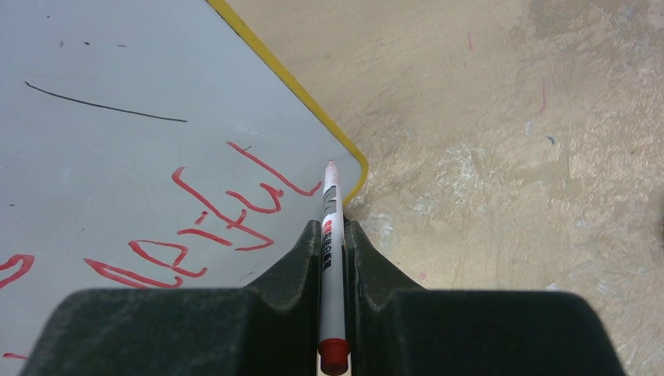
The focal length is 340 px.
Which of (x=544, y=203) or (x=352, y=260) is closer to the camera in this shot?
(x=352, y=260)

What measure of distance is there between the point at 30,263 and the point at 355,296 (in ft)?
0.512

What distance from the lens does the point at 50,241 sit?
154 millimetres

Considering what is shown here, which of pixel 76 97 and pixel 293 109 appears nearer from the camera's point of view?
pixel 76 97

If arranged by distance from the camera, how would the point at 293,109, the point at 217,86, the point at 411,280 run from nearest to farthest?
the point at 411,280 → the point at 217,86 → the point at 293,109

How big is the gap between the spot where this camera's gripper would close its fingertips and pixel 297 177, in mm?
77

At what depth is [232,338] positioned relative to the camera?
0.126ft

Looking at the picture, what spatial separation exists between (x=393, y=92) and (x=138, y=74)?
196 millimetres

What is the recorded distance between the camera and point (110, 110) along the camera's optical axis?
141mm

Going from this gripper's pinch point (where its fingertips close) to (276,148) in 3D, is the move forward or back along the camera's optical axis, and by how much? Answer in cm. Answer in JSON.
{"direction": "forward", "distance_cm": 4.5}

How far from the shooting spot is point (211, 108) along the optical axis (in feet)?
0.534

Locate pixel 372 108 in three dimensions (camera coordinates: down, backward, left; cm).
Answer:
(-7.0, -28.6, -2.9)

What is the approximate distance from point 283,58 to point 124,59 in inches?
8.11

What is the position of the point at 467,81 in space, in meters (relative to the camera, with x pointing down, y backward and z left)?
(-0.088, -0.267, -0.102)

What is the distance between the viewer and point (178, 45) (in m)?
0.142

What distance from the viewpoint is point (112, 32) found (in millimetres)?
128

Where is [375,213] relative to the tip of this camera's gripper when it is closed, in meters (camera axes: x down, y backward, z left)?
(-0.010, -0.116, -0.031)

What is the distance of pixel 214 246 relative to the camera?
0.675 ft

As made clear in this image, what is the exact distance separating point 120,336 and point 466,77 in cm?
28.6

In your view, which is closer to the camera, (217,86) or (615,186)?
(217,86)

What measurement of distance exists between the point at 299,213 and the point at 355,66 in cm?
14.9

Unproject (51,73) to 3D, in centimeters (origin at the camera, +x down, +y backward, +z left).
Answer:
(-4.4, -12.5, 10.6)

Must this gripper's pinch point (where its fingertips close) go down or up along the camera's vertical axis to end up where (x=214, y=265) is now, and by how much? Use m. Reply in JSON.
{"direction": "down", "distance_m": 0.020}

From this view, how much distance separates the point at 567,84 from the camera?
0.245m

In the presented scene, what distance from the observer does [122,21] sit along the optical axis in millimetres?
128

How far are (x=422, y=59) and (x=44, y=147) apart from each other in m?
0.257

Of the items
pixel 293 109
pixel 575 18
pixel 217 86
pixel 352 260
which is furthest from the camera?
pixel 575 18
